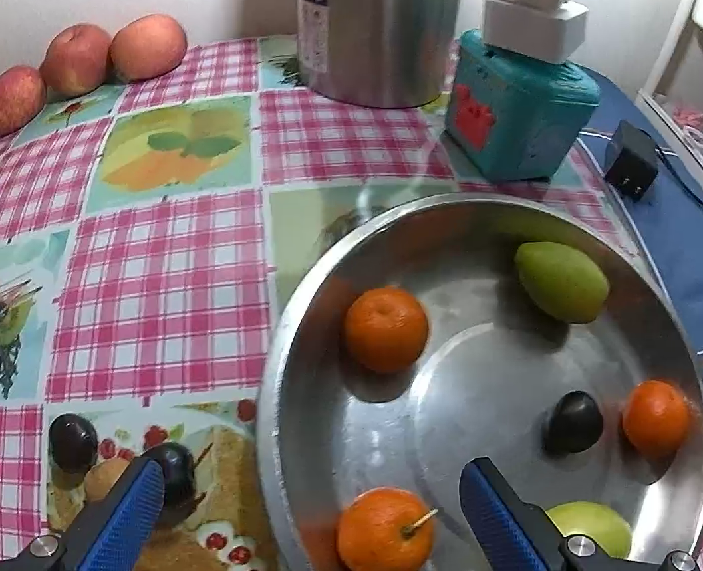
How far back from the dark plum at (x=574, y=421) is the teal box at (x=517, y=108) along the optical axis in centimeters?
Depth difference is 5.3 cm.
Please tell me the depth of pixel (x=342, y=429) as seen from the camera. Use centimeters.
Roughly 16.4 cm.
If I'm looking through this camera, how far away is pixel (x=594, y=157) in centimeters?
30.4 cm or so.
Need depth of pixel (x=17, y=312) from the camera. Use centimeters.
Close to 18.3 cm.
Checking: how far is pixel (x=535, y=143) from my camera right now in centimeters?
Estimated at 23.1 cm.
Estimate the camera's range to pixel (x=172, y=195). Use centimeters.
Around 23.3 cm.
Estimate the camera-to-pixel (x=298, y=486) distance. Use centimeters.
It's about 13.0 cm away.
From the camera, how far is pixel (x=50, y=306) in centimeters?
Somewhere near 18.7 cm.
